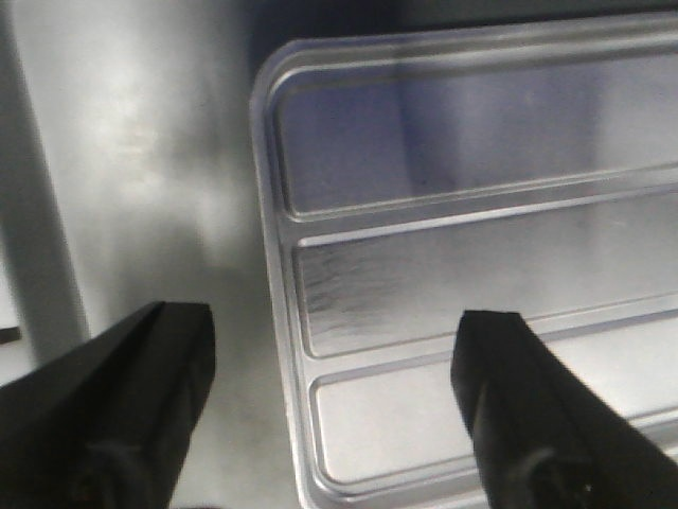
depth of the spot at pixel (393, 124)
Around 6.1 in
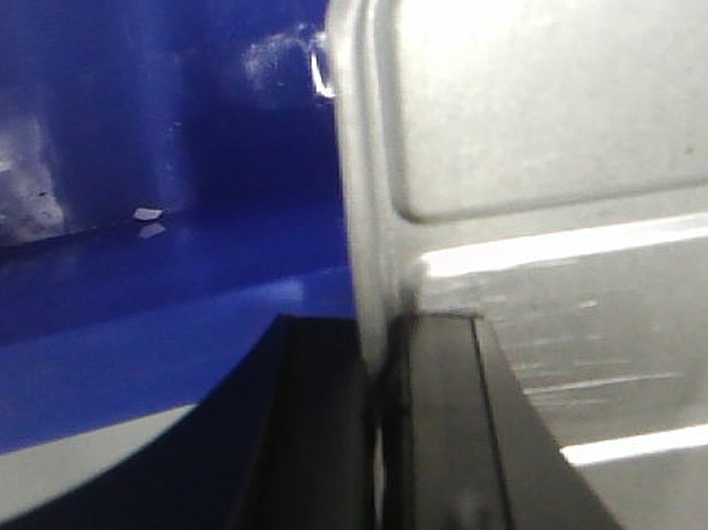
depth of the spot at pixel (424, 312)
Around 4.6 in
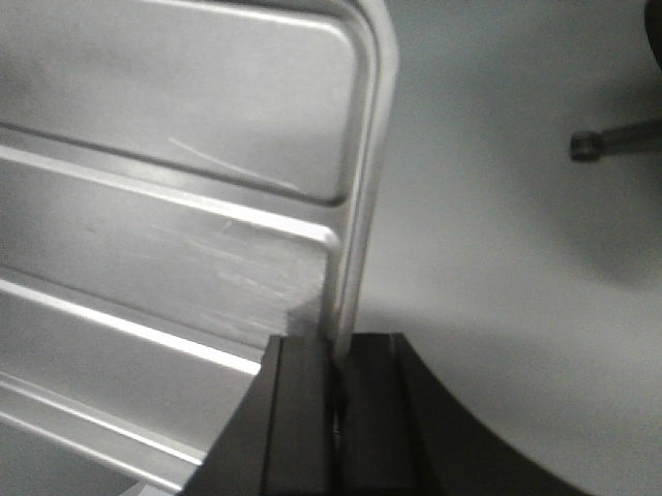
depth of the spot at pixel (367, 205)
Around 4.2 in
